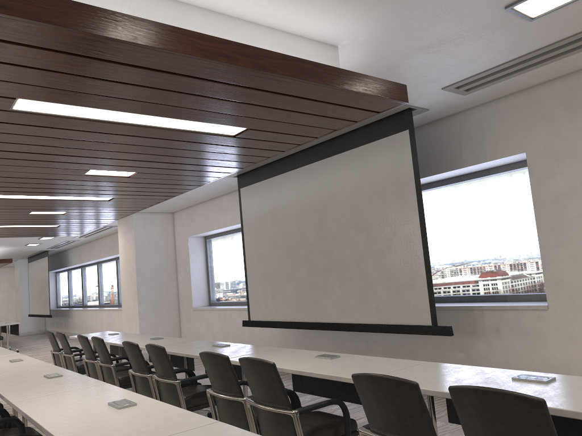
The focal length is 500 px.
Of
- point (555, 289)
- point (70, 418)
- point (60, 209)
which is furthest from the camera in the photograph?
point (60, 209)

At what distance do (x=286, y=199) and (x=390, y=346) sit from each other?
2236mm

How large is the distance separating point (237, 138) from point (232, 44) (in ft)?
4.45

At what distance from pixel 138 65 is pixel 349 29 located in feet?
4.78

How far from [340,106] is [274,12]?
724 mm

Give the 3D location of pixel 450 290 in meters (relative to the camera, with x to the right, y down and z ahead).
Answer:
(1.86, 0.84, 5.85)

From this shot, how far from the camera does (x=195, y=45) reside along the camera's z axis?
2.39 metres

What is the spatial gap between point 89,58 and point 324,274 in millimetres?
4140

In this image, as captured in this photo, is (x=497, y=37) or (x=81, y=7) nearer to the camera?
(x=81, y=7)

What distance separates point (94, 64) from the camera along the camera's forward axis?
2.37 m

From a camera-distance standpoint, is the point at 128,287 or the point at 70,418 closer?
the point at 70,418

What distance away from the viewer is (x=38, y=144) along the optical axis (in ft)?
11.6

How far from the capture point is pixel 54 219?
708 centimetres

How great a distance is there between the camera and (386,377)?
2148 mm

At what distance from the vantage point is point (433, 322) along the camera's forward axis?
477 centimetres

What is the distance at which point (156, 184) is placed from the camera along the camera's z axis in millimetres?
5292

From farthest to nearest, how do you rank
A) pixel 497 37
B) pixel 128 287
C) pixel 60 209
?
pixel 128 287 → pixel 60 209 → pixel 497 37

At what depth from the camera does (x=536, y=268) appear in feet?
16.6

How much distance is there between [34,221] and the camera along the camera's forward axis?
7049 mm

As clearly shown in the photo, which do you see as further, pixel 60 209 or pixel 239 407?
pixel 60 209

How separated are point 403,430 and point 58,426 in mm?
1615

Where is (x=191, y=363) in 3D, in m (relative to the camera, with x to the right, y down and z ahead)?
(-1.12, 1.62, 5.64)

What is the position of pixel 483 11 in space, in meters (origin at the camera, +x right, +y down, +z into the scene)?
(1.21, -1.30, 3.15)
